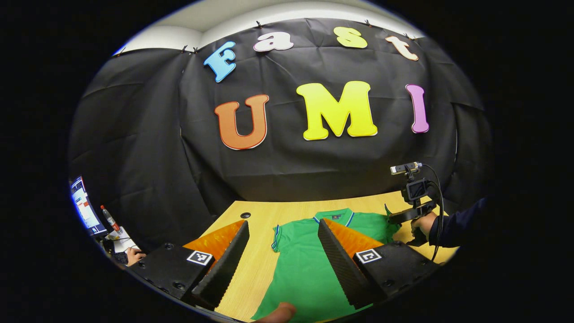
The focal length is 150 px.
Question: Which is nearer to the camera, would you say: point x=373, y=173 or the green polo shirt?
Answer: the green polo shirt

Question: The wooden table near x=255, y=269 is how far from the camera? Answer in cm.
Answer: 31.7cm

Question: Tell me the distance between the camera and point x=380, y=144. Answer in cm.
Answer: 55.5cm

